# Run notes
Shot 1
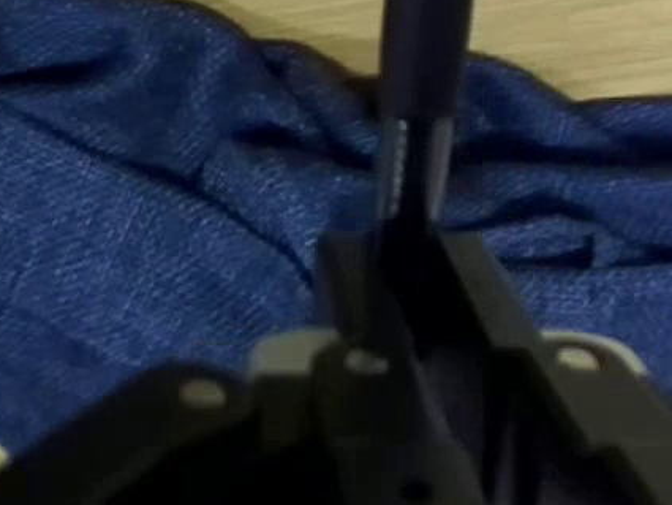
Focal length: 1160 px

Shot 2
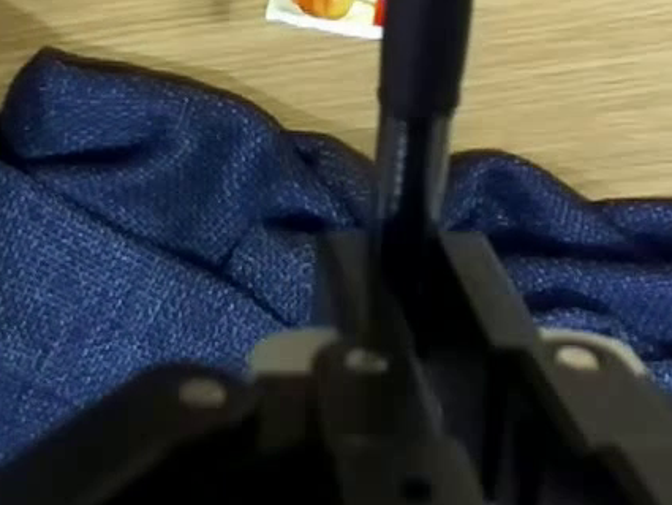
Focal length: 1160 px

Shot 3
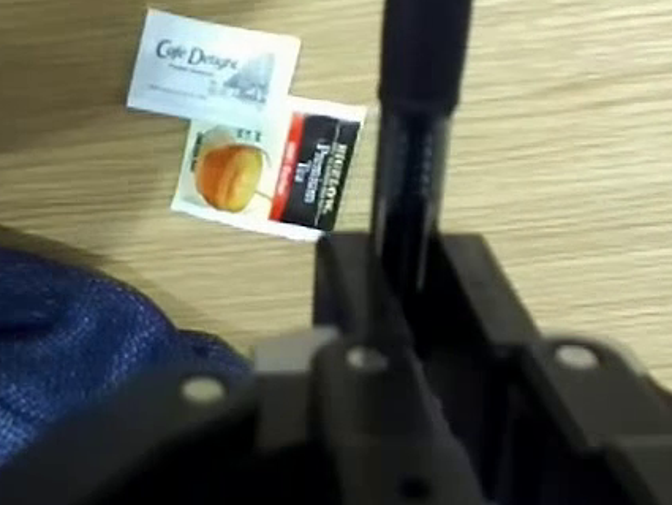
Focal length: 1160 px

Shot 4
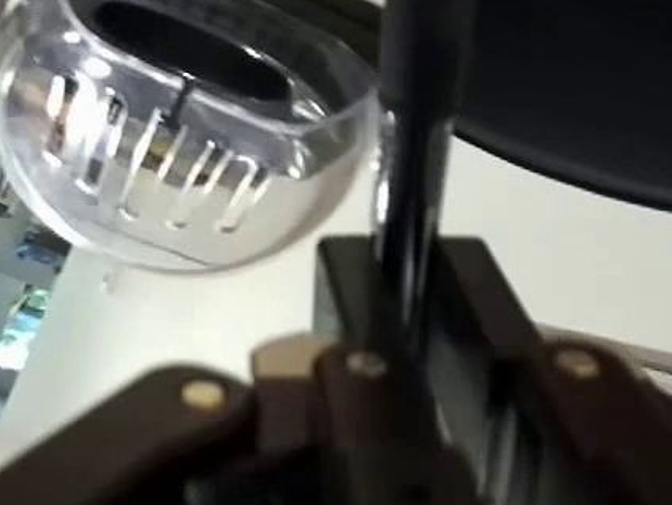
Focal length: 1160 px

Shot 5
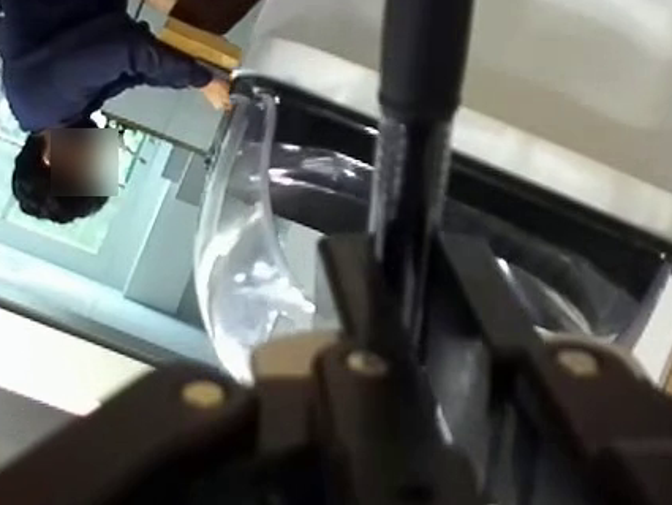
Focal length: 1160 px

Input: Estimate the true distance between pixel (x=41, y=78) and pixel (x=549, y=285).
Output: 2.831 m.
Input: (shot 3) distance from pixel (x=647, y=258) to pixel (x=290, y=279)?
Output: 0.138 m.
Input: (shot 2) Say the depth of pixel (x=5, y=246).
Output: 0.434 m.
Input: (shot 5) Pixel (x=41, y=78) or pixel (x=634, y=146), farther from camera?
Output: Pixel (x=41, y=78).
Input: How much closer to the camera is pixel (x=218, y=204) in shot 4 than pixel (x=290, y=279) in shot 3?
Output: 0.132 m.
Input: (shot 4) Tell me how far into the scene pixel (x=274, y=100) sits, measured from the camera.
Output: 0.313 m.
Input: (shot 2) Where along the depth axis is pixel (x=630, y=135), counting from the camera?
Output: 0.445 m.
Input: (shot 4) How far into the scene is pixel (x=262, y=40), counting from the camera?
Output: 0.322 m.
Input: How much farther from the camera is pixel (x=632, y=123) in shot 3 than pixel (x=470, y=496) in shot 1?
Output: 0.344 m.
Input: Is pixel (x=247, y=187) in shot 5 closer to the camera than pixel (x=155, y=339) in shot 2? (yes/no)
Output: Yes.
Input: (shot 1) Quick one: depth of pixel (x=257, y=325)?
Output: 0.455 m.
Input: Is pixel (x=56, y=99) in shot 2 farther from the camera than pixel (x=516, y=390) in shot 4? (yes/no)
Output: Yes.
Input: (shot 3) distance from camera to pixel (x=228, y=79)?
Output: 0.422 m.
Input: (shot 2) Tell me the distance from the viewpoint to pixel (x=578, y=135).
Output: 0.446 m.
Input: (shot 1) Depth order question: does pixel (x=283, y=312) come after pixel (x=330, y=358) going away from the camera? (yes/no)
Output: Yes.
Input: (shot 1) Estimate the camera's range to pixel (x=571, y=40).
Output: 0.422 m.
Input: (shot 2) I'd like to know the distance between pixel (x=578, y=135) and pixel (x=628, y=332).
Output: 0.075 m.
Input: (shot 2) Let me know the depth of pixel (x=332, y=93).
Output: 0.437 m.
